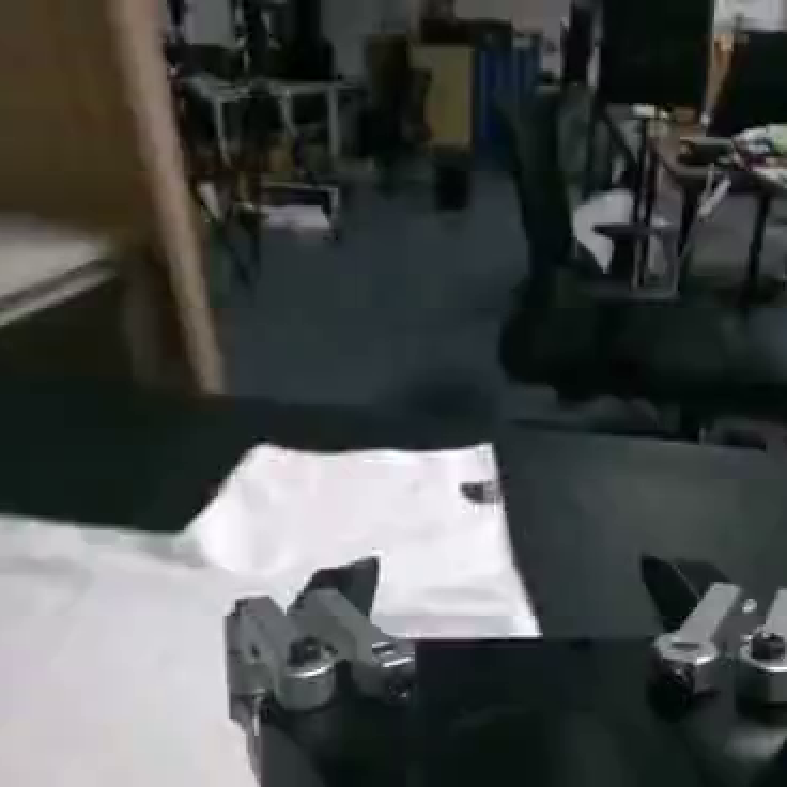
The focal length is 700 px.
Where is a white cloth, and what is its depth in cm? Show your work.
Location: (311, 512)
Edge pixels: (187, 544), (507, 540)
Size in pixels = √((507 - 187)² + (544 - 540)²) = 320 px
Physical size ≈ 19.6 cm
Depth = focal length × physical size / size in pixels = 700 × 19.6 / 320 = 42.9 cm
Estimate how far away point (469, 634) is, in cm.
36.6
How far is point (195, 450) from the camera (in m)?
0.53
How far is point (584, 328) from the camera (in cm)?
153.7
